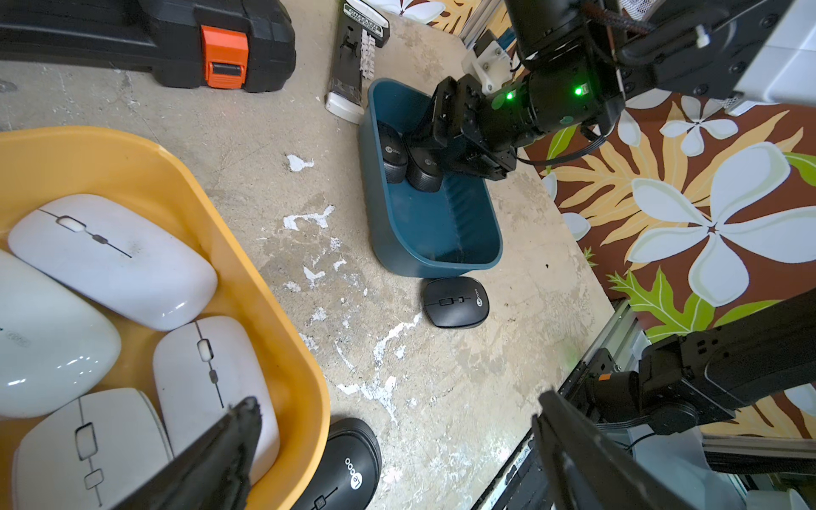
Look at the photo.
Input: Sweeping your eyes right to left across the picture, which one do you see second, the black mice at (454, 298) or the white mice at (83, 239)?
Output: the white mice
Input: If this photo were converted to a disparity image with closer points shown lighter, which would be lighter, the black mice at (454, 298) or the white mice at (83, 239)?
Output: the white mice
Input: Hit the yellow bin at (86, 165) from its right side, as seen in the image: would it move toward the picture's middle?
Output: no
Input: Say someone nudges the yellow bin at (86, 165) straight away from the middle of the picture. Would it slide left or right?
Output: left
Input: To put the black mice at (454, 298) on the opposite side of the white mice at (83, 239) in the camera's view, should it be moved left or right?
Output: left
